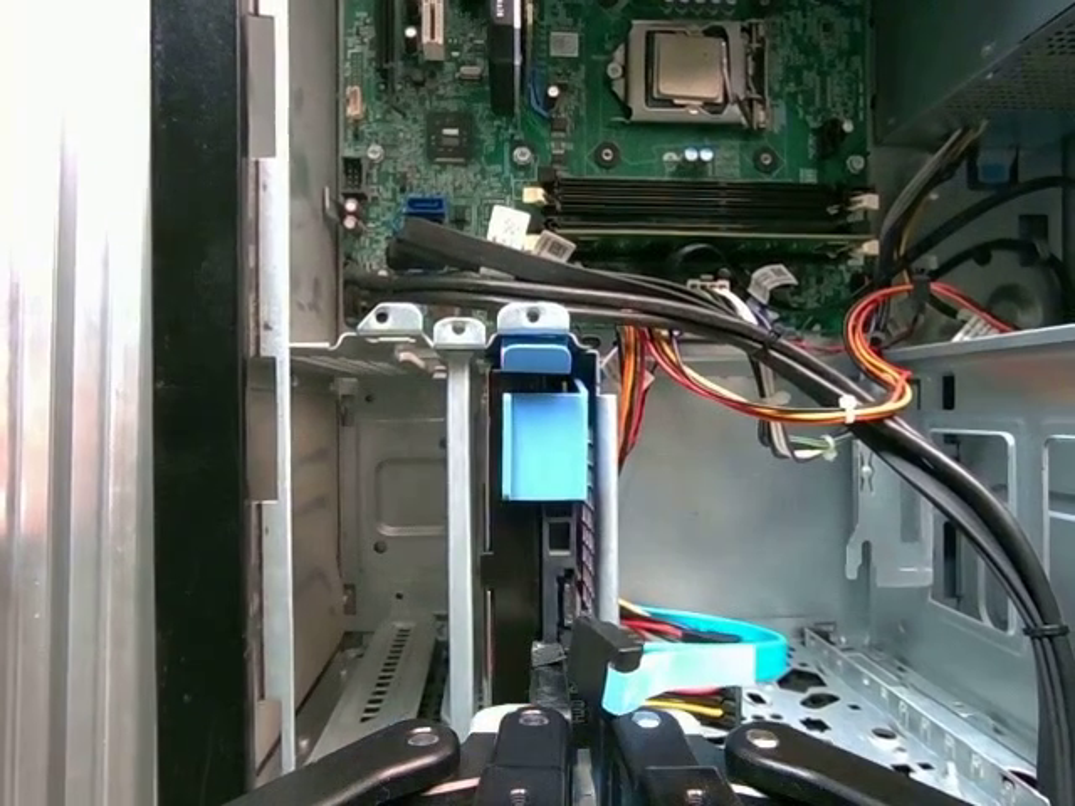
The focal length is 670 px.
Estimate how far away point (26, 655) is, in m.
0.303
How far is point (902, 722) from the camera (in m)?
0.233
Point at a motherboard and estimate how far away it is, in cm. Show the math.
Position in the image: (650, 126)
Opposite edges: (341, 154), (867, 154)
Size in the image = 867 − 341 = 526 px
Physical size ≈ 24.3 cm
Depth = focal length × physical size / size in the image = 670 × 24.3 / 526 = 31.0 cm
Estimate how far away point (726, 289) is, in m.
0.280
